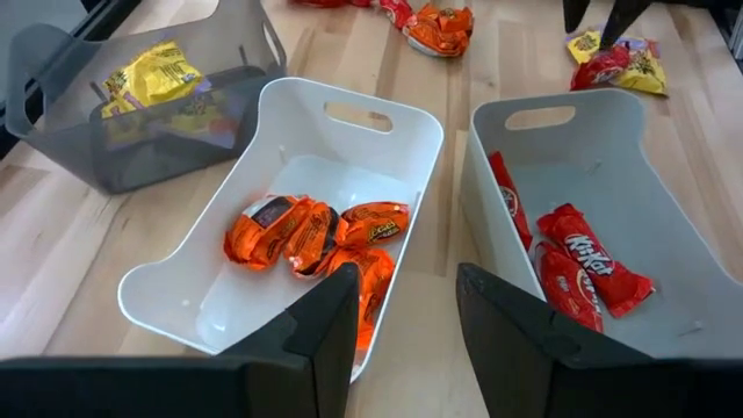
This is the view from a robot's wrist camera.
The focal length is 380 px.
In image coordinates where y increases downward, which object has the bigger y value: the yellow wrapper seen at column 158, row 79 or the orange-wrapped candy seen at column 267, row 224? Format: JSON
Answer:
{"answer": "the orange-wrapped candy"}
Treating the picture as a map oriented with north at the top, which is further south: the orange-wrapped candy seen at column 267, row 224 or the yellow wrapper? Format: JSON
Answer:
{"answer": "the orange-wrapped candy"}
